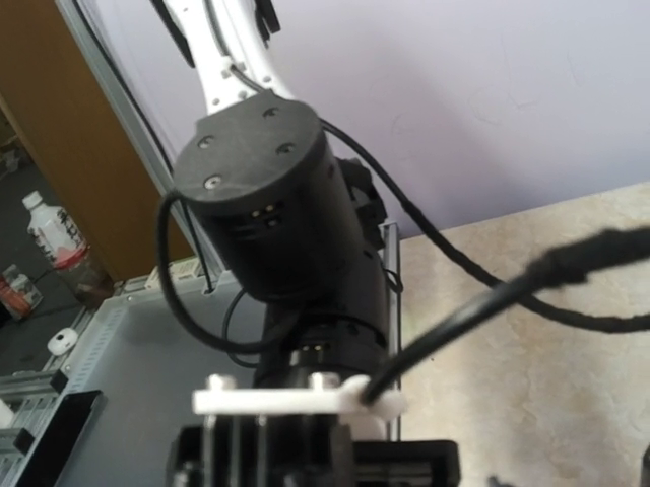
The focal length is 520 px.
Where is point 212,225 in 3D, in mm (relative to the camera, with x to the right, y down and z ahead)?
(-36, -6, 171)

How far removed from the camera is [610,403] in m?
0.405

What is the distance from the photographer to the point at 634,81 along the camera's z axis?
598mm

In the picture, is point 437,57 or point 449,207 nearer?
point 437,57

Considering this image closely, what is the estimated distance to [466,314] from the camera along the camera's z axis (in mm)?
94

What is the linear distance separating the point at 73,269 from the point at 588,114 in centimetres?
84.9

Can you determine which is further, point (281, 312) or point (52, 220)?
point (52, 220)

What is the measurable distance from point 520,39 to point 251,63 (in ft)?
1.409

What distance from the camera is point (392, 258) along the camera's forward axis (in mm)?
694

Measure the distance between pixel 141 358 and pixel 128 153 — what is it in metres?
0.832

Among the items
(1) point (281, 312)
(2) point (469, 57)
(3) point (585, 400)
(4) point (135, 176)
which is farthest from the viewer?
(4) point (135, 176)

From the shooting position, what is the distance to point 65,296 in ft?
9.091

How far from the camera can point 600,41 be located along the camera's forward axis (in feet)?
1.894

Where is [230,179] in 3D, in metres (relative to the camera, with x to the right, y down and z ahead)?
(-0.030, -0.021, 0.168)

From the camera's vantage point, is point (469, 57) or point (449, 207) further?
point (449, 207)

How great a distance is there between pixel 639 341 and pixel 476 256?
0.235m

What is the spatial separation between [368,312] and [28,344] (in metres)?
2.766

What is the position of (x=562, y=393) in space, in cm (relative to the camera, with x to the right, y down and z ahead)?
(21.9, 13.5, 43.4)

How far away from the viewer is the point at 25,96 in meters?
1.294

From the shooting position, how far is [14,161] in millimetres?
3923

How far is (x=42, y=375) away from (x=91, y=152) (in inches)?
33.10

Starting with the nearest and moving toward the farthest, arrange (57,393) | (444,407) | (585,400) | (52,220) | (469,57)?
(585,400) → (444,407) → (469,57) → (57,393) → (52,220)

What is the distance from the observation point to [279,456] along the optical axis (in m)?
0.090
